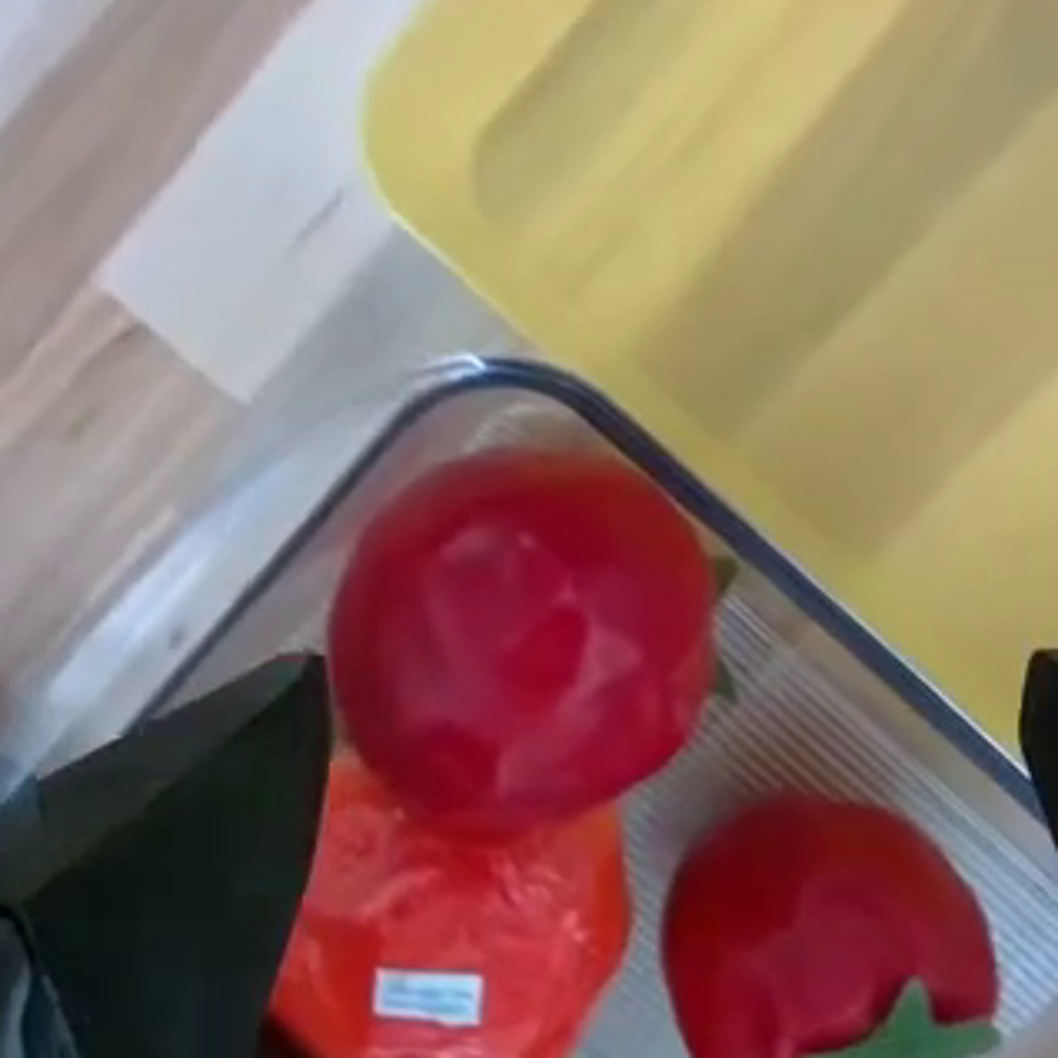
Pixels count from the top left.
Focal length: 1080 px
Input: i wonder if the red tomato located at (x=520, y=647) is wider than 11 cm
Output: no
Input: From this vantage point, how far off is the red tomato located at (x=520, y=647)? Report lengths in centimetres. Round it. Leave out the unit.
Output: 17
